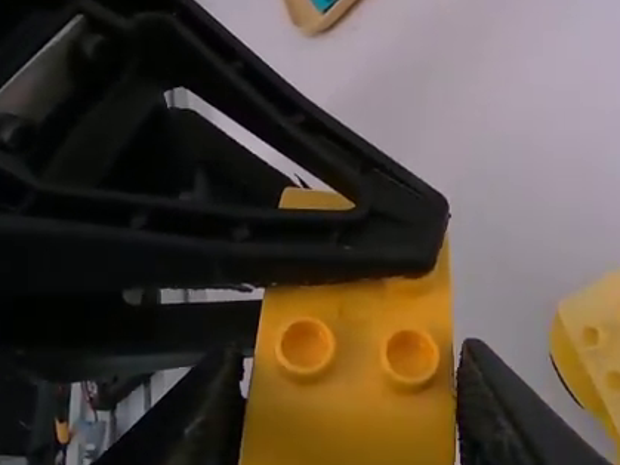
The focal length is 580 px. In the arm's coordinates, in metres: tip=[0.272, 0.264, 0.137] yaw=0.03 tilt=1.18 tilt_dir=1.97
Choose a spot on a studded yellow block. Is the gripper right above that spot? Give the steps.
Studded yellow block: at (354, 390)
Going straight down, the gripper lands at: (350, 373)
Error right in the picture ≈ 0.008 m
Error up in the picture ≈ -0.005 m
Picture right, in the arm's axes = (cos(yaw), sin(yaw)) = (cos(0.03), sin(0.03)) = (1.000, 0.030)
Picture up, in the arm's axes = (-sin(yaw), cos(yaw)) = (-0.030, 1.000)
Move = error right × picture right + error up × picture up = 0.008 × (1.000, 0.030) + (-0.005) × (-0.030, 1.000) = (0.008, -0.005) m
New position = tip + move = (0.272, 0.264) + (0.008, -0.005) = (0.280, 0.259) m
Distance to move = √(0.008² + (-0.005)²) = 0.009 m
Lined up (within 0.02 m)? 0.009 < 0.02, so yes
